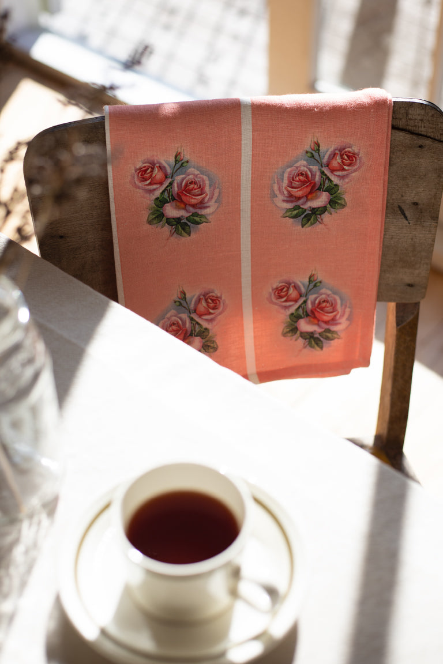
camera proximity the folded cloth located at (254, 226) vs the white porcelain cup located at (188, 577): white porcelain cup
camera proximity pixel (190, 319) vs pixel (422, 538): pixel (422, 538)
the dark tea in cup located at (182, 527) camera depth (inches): 26.8
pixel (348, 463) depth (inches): 29.3
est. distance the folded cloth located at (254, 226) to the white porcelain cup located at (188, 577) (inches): 16.2
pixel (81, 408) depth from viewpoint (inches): 30.6
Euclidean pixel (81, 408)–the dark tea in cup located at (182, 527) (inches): 5.7
